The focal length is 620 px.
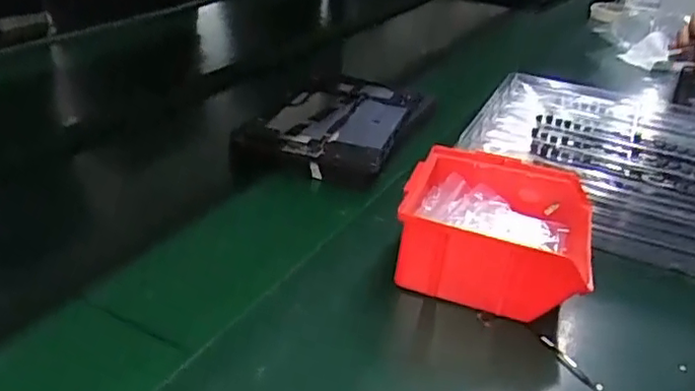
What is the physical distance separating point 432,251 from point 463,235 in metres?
0.028

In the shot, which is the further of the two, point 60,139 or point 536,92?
point 60,139

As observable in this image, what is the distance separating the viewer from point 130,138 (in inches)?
36.23

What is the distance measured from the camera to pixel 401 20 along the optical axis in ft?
4.228

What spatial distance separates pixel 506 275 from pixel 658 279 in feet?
0.505

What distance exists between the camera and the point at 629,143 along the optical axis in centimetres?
58.0

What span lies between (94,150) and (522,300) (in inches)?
28.98

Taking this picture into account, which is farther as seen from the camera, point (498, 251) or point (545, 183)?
point (545, 183)

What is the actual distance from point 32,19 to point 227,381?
76.9 cm

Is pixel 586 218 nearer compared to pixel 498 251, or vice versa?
pixel 498 251

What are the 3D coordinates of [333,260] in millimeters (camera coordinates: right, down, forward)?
(-11, 49, 464)

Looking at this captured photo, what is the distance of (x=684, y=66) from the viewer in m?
0.903

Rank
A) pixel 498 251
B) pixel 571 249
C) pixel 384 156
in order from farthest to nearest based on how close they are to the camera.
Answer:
pixel 384 156, pixel 571 249, pixel 498 251

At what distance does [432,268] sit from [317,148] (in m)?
0.216

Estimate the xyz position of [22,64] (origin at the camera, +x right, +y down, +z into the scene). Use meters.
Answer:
(-0.450, -0.181, 0.838)

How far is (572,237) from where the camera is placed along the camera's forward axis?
0.490m

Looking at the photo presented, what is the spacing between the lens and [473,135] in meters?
0.582

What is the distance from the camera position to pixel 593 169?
0.519 metres

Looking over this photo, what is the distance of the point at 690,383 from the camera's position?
0.398m

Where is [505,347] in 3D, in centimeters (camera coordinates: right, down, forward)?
(10.8, 10.4, 42.4)

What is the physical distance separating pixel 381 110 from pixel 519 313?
13.45 inches

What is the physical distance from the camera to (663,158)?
0.551 metres

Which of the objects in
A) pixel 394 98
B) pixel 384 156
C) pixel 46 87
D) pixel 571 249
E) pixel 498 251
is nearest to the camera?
pixel 498 251
